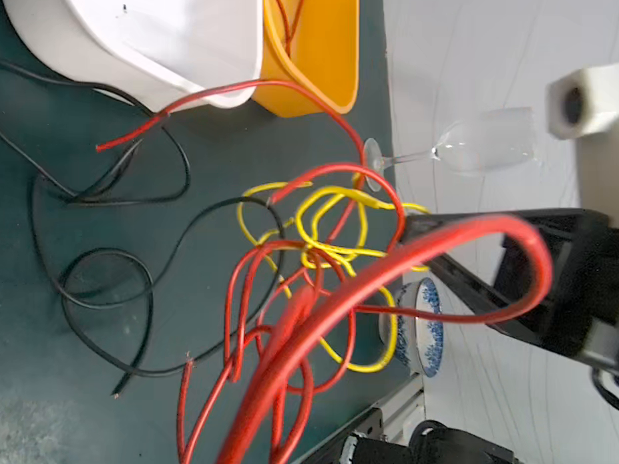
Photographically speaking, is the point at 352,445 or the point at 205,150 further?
the point at 352,445

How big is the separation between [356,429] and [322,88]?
1.147 ft

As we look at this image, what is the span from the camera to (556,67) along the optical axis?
2.354ft

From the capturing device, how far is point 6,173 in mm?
199

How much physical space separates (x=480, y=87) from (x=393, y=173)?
16.4 centimetres

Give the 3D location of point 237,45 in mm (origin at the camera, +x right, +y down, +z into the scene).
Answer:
(-51, -119, 309)

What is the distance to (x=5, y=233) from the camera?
196 mm

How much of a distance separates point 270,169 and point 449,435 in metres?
0.281

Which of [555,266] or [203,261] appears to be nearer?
[555,266]

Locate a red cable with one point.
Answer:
(324, 316)

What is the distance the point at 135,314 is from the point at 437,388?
24.24 inches

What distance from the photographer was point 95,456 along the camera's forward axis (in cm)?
23.3

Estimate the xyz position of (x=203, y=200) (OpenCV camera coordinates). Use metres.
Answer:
(-0.082, -0.023, 0.339)

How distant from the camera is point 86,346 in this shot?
23.4 centimetres

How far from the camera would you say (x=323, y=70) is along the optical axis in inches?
18.43

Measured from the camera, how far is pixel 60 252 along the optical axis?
8.79 inches

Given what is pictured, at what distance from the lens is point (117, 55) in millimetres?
198

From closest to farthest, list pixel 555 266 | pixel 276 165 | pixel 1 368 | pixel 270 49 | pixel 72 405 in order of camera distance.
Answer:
pixel 1 368 → pixel 72 405 → pixel 555 266 → pixel 270 49 → pixel 276 165
